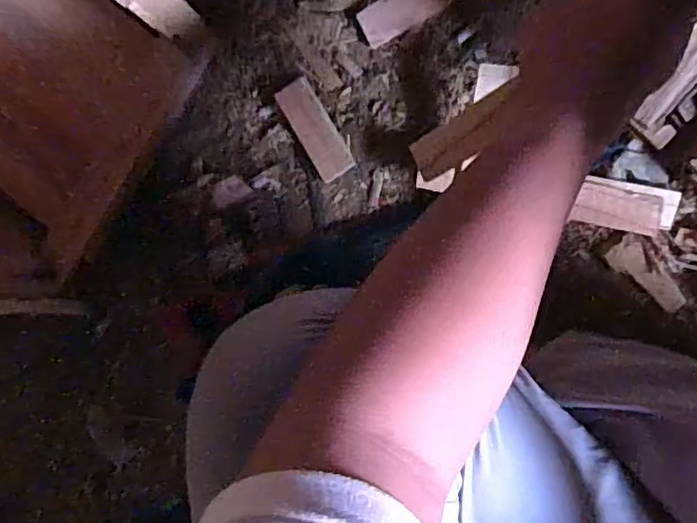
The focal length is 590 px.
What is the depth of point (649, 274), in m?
0.52
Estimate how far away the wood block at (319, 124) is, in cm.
56.4
